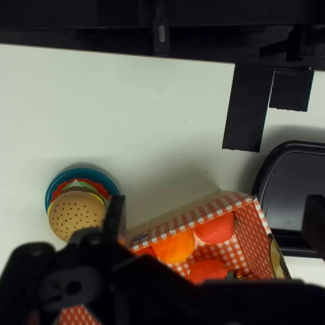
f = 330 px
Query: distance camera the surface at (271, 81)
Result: 0.428 m
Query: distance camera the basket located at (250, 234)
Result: 0.409 m
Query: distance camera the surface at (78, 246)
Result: 0.112 m
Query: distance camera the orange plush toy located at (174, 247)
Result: 0.420 m
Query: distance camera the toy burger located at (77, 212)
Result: 0.375 m
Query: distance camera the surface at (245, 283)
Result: 0.097 m
